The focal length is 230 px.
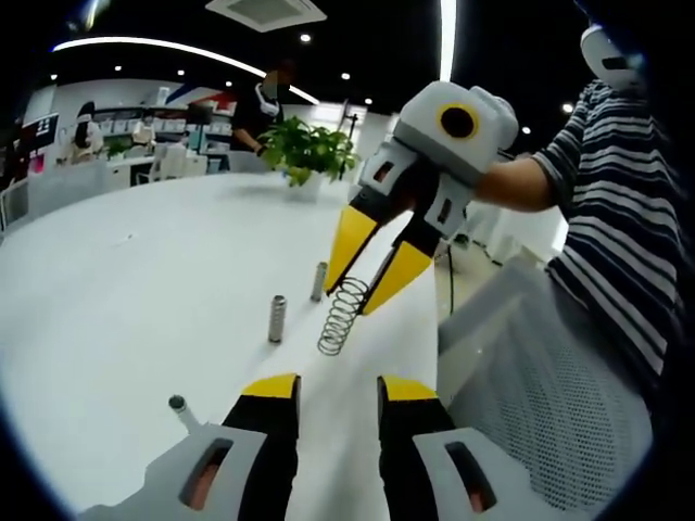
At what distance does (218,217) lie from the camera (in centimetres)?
50.9

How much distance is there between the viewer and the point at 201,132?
270.3 cm

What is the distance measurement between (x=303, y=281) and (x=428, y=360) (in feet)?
0.701

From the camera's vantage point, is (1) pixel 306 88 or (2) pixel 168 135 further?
(1) pixel 306 88

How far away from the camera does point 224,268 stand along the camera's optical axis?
32.6 cm

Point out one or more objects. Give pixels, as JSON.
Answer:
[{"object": "spring", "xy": [342, 315]}]

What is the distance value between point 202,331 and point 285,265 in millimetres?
195

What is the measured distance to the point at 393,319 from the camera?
31.9 centimetres

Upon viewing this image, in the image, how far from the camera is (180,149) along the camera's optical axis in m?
1.901

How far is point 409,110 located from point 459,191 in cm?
7.2

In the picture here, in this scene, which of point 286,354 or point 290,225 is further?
point 290,225

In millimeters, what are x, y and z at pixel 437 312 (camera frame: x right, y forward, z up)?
(157, 365, -73)

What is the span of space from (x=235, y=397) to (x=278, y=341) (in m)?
0.082

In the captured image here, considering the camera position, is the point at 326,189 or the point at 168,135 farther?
the point at 168,135

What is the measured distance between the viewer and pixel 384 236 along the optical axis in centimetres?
68.1

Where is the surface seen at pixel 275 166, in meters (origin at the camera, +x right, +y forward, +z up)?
(-0.266, 0.796, 0.393)

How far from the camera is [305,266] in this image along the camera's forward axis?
396 mm

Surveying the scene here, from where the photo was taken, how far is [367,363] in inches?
9.30
